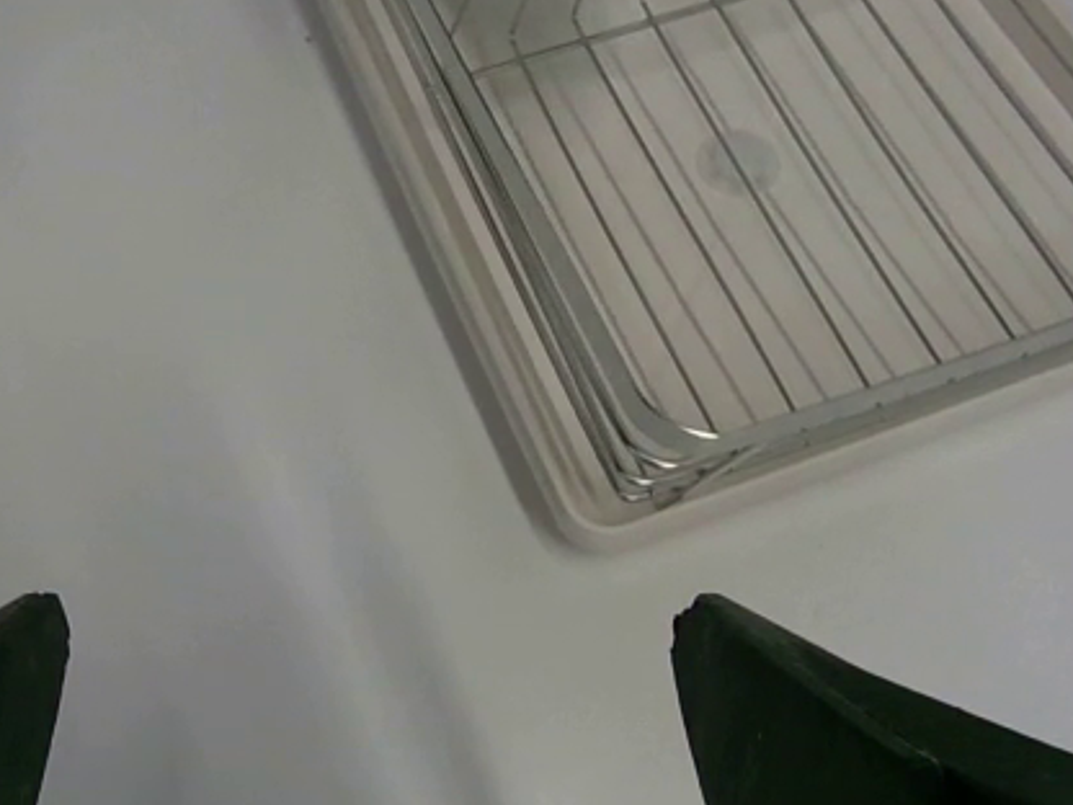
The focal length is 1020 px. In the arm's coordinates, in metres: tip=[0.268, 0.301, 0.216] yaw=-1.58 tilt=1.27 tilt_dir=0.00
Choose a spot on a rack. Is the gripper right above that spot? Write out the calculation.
Rack: pixel (757, 174)
Going straight down, the gripper lands at: (398, 796)
Error right in the image ≈ 0.161 m
Error up in the image ≈ 0.255 m
Image right, in the arm's axes = (cos(yaw), sin(yaw)) = (cos(-1.58), sin(-1.58)) = (-0.009, -1.000)
Image up, in the arm's axes = (-sin(yaw), cos(yaw)) = (1.000, -0.009)
Move = error right · image right + error up · image up = 0.161 · (-0.009, -1.000) + 0.255 · (1.000, -0.009) = (0.254, -0.163) m
New position = tip + move = (0.268, 0.301) + (0.254, -0.163) = (0.522, 0.138) m
Length of the move = √(0.254² + (-0.163)²) = 0.302 m
Lined up (within 0.02 m)? 0.302 ≥ 0.02, so no
